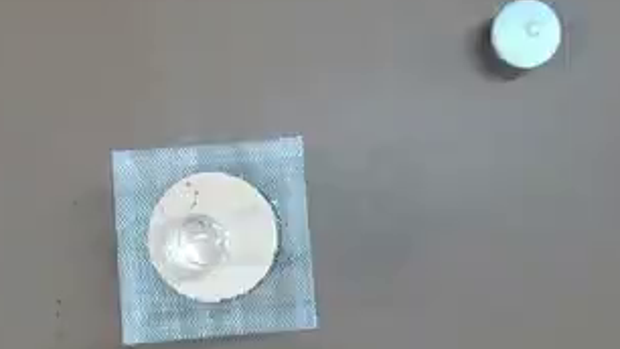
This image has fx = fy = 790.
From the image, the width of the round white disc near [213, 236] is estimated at 8.3 centimetres.
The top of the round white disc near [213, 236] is 13.3 centimetres above the table.
